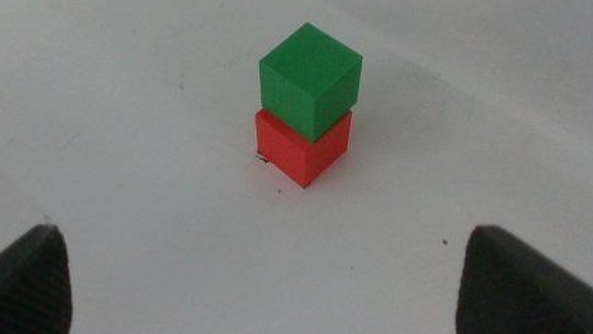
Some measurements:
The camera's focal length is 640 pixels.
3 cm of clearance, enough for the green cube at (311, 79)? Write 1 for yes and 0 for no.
0

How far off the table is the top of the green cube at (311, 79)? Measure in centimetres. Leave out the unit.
10.9

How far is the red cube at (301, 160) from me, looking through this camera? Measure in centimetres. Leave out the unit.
45.6

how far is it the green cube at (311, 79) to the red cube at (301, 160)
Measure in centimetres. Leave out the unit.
7.4

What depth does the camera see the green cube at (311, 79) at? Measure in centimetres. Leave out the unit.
40.8

